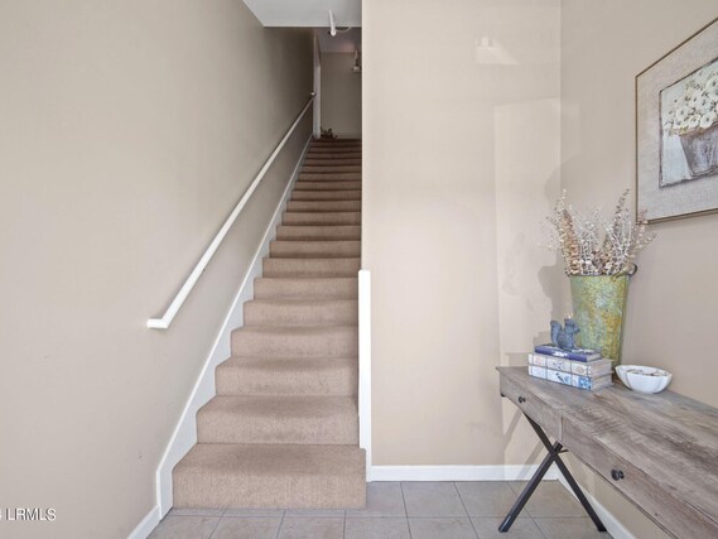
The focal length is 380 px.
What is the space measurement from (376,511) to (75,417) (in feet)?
4.45

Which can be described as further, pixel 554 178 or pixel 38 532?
pixel 554 178

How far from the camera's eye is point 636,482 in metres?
0.89

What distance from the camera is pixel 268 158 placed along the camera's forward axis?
11.1 feet

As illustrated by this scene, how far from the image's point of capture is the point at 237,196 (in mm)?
2695

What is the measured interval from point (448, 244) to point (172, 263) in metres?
1.47

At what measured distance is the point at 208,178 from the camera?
2.28 m

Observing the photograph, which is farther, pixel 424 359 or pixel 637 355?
pixel 424 359

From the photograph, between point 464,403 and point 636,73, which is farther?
point 464,403

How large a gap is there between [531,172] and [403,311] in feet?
3.56

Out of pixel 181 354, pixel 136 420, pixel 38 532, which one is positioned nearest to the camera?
pixel 38 532

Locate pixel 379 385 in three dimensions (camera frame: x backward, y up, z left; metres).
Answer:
(-2.17, -0.66, -0.12)

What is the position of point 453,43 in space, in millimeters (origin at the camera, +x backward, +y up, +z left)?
(-2212, 1315, -551)

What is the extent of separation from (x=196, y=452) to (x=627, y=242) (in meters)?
2.23

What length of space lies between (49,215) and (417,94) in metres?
1.86

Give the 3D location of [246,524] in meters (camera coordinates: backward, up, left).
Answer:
(-1.73, -1.16, 0.51)

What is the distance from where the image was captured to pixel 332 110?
6657 millimetres

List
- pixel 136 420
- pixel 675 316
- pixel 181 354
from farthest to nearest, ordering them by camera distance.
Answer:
pixel 181 354, pixel 136 420, pixel 675 316

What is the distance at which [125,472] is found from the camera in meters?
1.53

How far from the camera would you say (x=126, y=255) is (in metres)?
1.54

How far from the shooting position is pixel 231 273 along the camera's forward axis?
103 inches

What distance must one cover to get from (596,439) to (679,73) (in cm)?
128

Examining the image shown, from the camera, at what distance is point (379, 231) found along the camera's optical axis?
2.21 m
